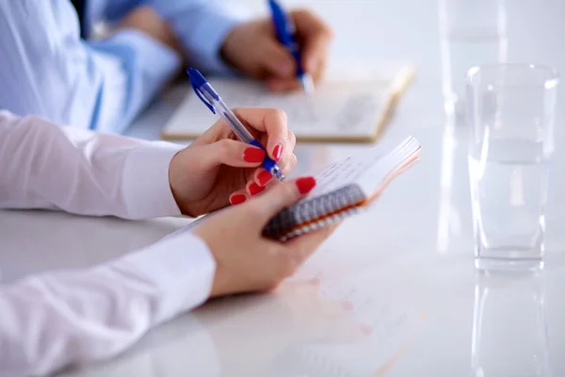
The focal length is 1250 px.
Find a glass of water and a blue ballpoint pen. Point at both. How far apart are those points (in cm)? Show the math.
Glass of water: at (510, 160), depth ≈ 103.6 cm
Blue ballpoint pen: at (229, 117), depth ≈ 106.4 cm
Gap across the image ≈ 23.8 cm
Depth gap = 106.4 − 103.6 = 2.8 cm
Total distance = √(gap across the image² + depth gap²) = √(23.8² + 2.8²) = 24.0 cm
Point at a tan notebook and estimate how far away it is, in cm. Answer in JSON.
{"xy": [302, 109], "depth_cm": 142.2}
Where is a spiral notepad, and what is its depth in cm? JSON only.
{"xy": [344, 189], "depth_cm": 92.5}
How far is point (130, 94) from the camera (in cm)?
143.1
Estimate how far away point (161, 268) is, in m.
0.928
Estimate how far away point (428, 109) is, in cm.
142.9
